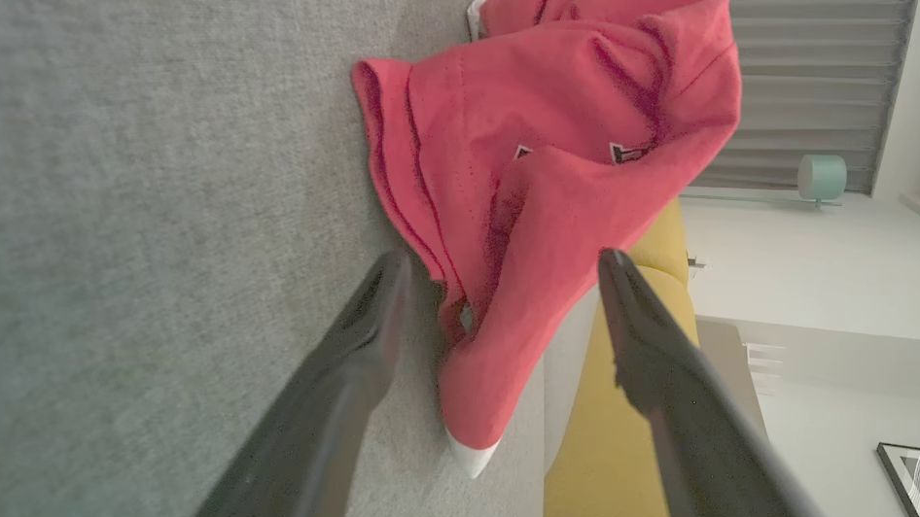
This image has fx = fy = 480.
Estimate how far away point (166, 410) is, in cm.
9.7
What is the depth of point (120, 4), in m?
0.082
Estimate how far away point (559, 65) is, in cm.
14.5
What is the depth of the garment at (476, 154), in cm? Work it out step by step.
True size ≈ 9.6 cm
Opposite edges: (353, 78), (627, 248)
Size in pixels = √((627 - 353)² + (248 - 78)²) = 322 px
Distance from the camera = focal length × true size / size in pixels = 480 × 9.6 / 322 = 14.3 cm
